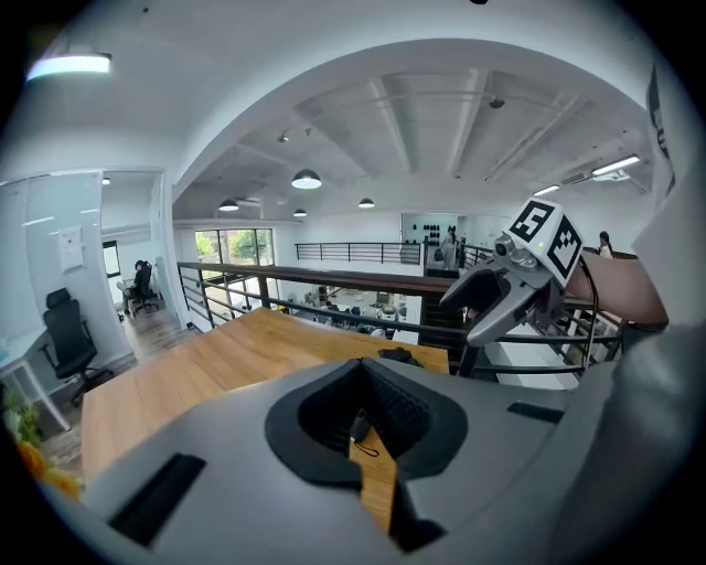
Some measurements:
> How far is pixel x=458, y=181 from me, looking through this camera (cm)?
Roughly 527.1 centimetres.
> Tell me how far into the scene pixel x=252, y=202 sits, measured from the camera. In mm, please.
It's 4470 millimetres away.
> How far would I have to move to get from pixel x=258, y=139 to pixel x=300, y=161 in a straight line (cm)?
They're about 160.0 centimetres apart.
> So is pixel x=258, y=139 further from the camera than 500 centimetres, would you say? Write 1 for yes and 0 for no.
0
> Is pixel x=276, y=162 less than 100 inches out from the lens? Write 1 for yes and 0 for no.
0
